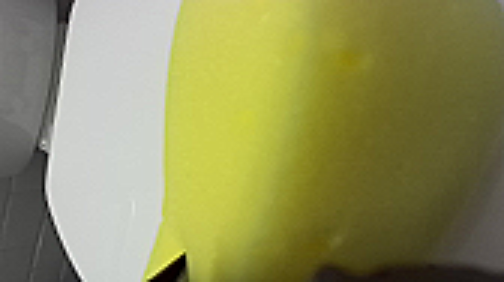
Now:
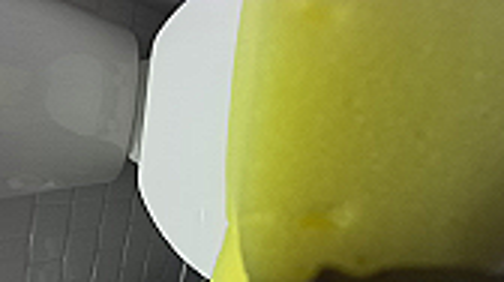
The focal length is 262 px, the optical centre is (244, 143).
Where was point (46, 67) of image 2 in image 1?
out of view
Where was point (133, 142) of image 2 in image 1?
[45, 131]
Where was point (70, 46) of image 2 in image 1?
out of view
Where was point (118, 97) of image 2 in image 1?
[24, 69]
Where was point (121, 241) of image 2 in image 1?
[32, 238]
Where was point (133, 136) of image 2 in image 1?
[46, 123]
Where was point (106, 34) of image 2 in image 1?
out of view
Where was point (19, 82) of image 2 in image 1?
out of view
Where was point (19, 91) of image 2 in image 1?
out of view
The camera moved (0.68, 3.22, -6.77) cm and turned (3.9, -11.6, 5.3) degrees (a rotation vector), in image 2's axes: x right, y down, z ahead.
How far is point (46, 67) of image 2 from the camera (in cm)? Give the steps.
In image 1: out of view, so can't triangulate
Depth by eye: about 38.6 cm
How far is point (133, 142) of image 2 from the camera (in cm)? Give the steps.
In image 1: (45, 131)
Lens distortion: small
Corrected for the turn = (45, 131) rotated by (-3.9, 11.6, -5.3) degrees = (119, 163)
Disparity in y = 163 - 142 = 21 px
Pixels from centre = 163 - 143 = 20 px
Depth = (focal length * move down - pixels from centre * move ahead) / disparity = (262 * 3.22 - 20 * (-6.77)) / 21 = (843.64 - (-135.4)) / 21 = 979.04 / 21 = 46.6 cm
